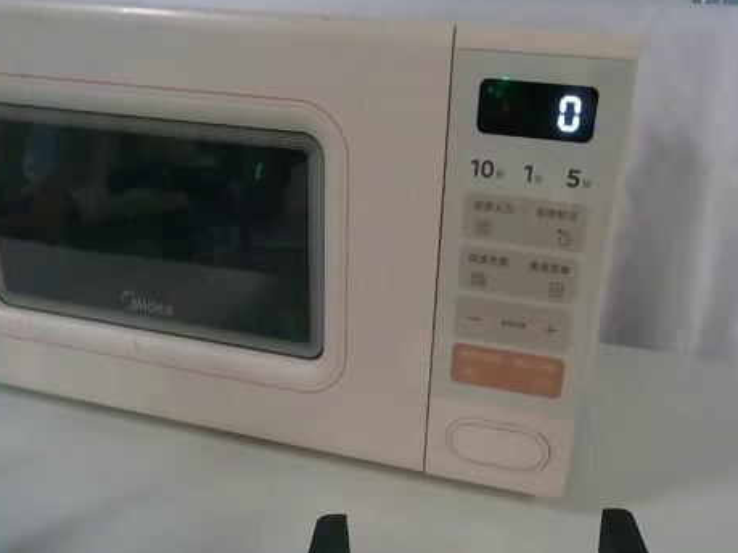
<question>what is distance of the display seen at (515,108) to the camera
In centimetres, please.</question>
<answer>28.5 cm</answer>
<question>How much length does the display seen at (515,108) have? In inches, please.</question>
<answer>2.0 in</answer>
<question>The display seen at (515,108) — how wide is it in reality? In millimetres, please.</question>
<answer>23 mm</answer>
